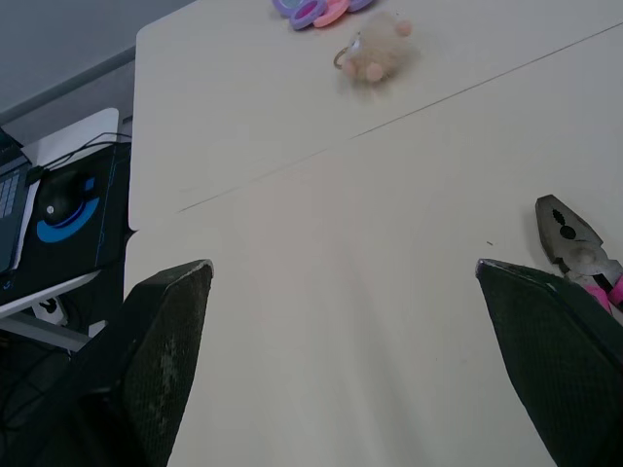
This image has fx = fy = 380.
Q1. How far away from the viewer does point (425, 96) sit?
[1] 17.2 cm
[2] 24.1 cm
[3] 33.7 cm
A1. 3

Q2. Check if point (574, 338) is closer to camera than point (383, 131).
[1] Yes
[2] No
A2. 1

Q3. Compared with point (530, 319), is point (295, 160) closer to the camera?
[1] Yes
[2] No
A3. 2

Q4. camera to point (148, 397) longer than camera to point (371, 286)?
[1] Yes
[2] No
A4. 2

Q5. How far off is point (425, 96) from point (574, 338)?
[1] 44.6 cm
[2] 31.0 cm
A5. 2

